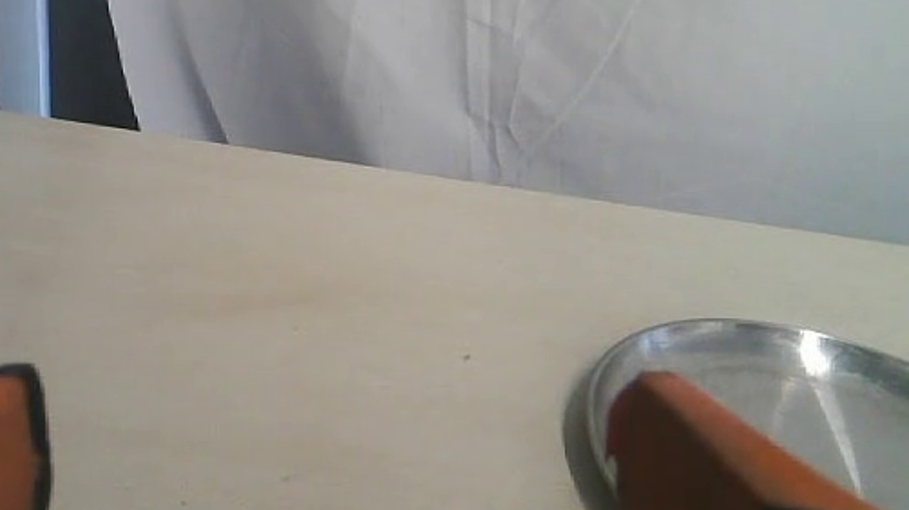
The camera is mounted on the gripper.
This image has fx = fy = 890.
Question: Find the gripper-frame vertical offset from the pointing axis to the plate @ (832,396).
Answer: Down: 0.193 meters

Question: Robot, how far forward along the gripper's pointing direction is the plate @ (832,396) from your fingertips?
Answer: 0.301 meters

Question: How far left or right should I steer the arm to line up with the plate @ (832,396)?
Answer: Right: 0.259 meters

